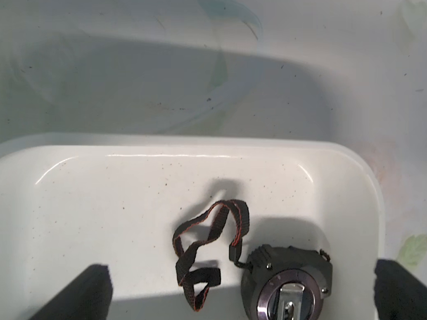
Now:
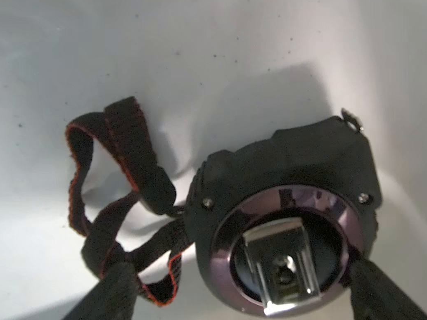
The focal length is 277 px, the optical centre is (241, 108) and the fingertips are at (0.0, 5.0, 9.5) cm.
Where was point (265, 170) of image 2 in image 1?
[293, 260]
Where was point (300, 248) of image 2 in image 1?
[298, 302]
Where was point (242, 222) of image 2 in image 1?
[281, 280]
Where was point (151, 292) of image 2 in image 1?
[195, 301]
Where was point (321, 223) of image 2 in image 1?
[308, 292]
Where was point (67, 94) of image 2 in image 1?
[196, 179]
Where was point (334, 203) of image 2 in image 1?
[314, 286]
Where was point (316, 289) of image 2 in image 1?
out of view
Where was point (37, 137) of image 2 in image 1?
[170, 193]
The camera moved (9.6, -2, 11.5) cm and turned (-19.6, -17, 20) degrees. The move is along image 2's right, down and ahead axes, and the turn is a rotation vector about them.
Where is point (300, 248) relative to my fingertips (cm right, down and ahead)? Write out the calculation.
Same point in image 1: (298, 302)
Lens distortion: small, but non-square pixels can throw off triangulation
Depth: about 8.4 cm
Right of the camera: about 1.8 cm
Down from the camera: about 3.9 cm
Offset = (right, down, depth) - fingertips = (1.8, 3.9, 8.4) - (0.0, 5.0, 9.5) = (1.8, -1.1, -1.1) cm
Would closing now pinch that exact spot? maybe
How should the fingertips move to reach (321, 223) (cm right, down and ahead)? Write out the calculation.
Same point in image 1: (308, 292)
Lens distortion: small, but non-square pixels can throw off triangulation
Depth: about 8.5 cm
Right of the camera: about 2.4 cm
Down from the camera: about 3.2 cm
Offset = (right, down, depth) - fingertips = (2.4, 3.2, 8.5) - (0.0, 5.0, 9.5) = (2.4, -1.8, -1.0) cm
Would closing now pinch that exact spot? no
